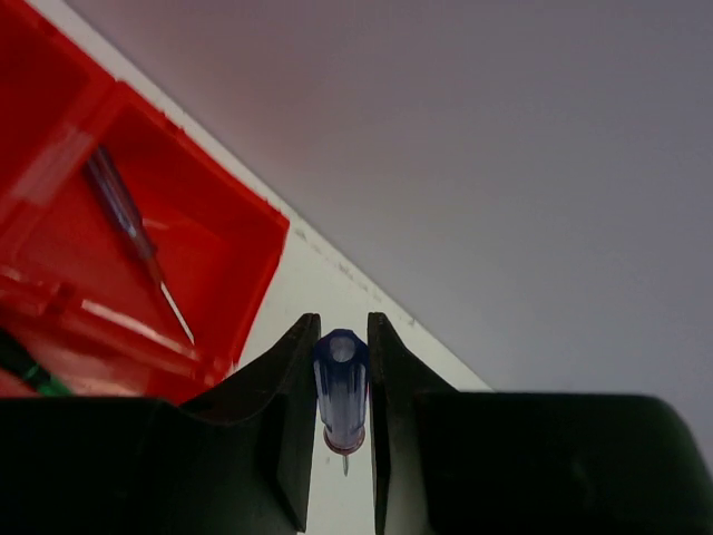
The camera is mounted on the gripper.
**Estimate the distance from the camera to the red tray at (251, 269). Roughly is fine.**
The red tray at (251, 269) appears at a camera distance of 35 centimetres.

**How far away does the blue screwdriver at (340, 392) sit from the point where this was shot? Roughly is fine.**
From the look of it, the blue screwdriver at (340, 392) is 11 centimetres from the camera.

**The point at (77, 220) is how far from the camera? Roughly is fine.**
The z-distance from the camera to the point at (77, 220) is 28 centimetres.

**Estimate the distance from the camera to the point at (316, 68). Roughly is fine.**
The z-distance from the camera to the point at (316, 68) is 28 centimetres.

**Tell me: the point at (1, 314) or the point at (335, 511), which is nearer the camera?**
Of the point at (1, 314) and the point at (335, 511), the one in front from the camera's view is the point at (1, 314).

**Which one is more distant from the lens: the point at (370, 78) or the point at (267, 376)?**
Between the point at (370, 78) and the point at (267, 376), the greater distance from the camera belongs to the point at (370, 78).

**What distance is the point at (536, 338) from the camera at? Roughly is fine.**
The camera sees the point at (536, 338) at a depth of 55 centimetres.

